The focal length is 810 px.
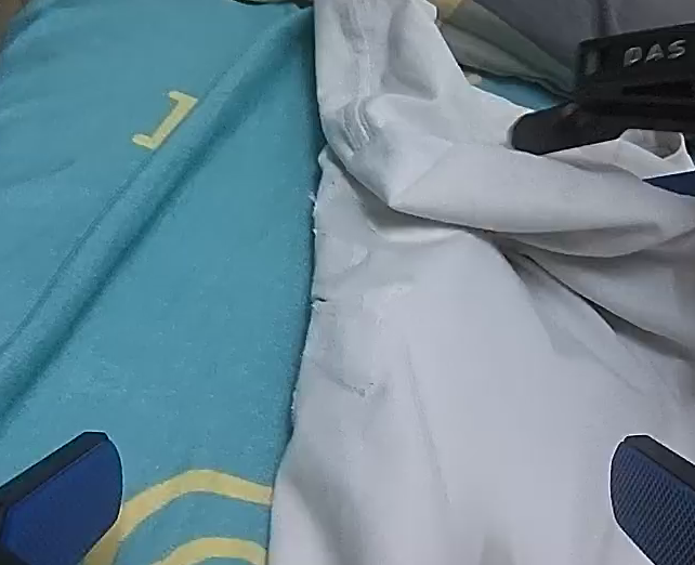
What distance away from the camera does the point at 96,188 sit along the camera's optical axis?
269 millimetres

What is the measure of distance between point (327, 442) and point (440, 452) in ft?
0.099

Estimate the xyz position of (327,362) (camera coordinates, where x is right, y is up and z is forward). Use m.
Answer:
(-0.006, -0.023, 0.233)

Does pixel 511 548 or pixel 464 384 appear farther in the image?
pixel 464 384

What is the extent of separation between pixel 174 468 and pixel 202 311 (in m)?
0.059

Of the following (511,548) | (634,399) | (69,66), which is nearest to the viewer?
(511,548)

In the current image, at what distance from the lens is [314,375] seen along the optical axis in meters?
0.232

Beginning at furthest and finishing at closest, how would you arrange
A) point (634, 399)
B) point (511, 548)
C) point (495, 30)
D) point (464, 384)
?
1. point (495, 30)
2. point (634, 399)
3. point (464, 384)
4. point (511, 548)

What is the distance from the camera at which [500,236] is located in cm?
28.7

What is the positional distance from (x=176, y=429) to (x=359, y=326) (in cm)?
6.1

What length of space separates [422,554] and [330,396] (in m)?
0.056

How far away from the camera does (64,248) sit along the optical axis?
24.3 centimetres

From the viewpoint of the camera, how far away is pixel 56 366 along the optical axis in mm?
216

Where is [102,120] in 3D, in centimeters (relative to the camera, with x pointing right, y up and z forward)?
(-9.6, 6.2, 30.1)

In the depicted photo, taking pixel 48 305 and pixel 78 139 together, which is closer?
pixel 48 305

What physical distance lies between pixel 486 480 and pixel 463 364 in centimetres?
4.0

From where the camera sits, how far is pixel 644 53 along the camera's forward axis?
24.9 cm

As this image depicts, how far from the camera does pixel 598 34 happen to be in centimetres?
45.9

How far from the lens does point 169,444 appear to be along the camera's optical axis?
213 mm

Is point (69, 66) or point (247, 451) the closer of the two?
point (247, 451)

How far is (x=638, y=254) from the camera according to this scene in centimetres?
29.1

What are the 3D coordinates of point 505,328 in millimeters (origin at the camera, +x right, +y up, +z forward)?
(51, -15, 258)

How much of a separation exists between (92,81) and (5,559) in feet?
0.908
